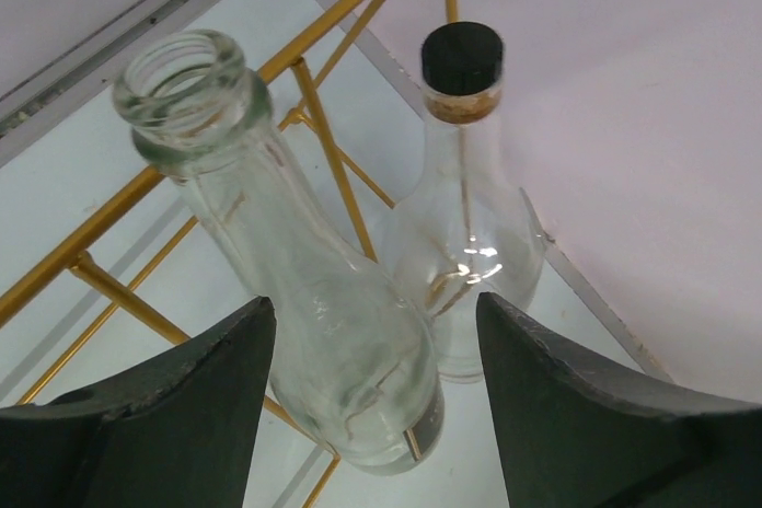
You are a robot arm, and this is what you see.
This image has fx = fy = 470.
the black cap at (462, 48) lateral side: Right
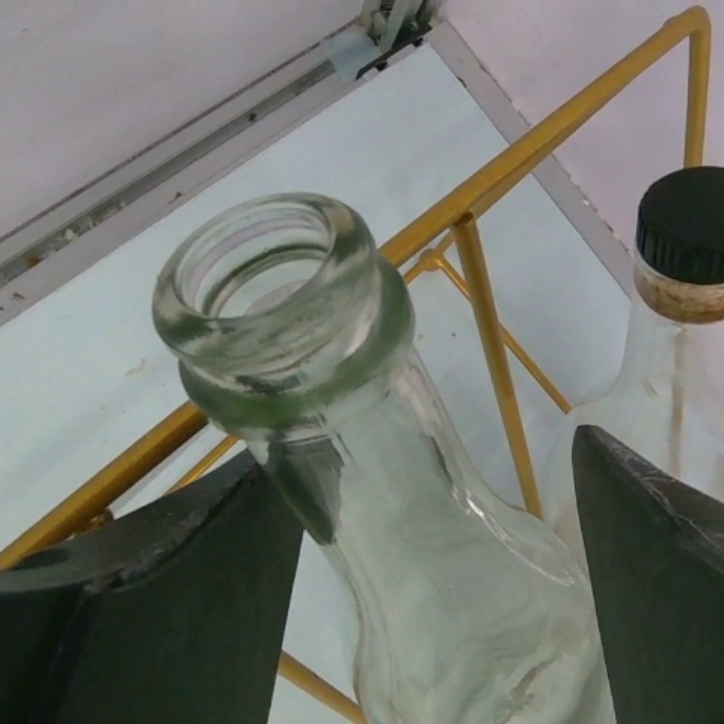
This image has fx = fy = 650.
the black cap at (711, 210) lateral side: Right
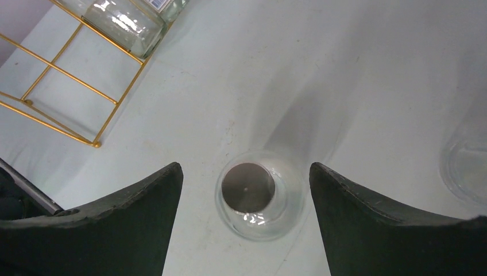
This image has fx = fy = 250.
the bottle at (126, 19) lateral side: Left
